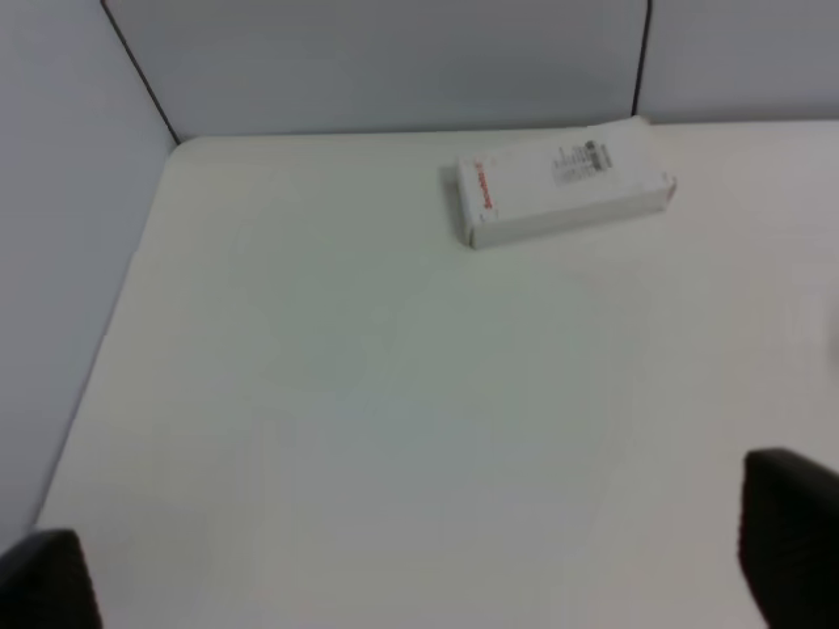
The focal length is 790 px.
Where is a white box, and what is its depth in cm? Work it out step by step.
Location: (564, 184)
Edges: (461, 203), (655, 162)
Size in the image = sqrt((655 - 461)^2 + (203 - 162)^2) = 198 px
Physical size ≈ 14.9 cm
Depth = focal length * physical size / size in the image = 790 * 14.9 / 198 = 59.4 cm
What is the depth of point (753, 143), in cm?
64.4
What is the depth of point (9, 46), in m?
0.503
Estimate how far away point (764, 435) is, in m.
0.509
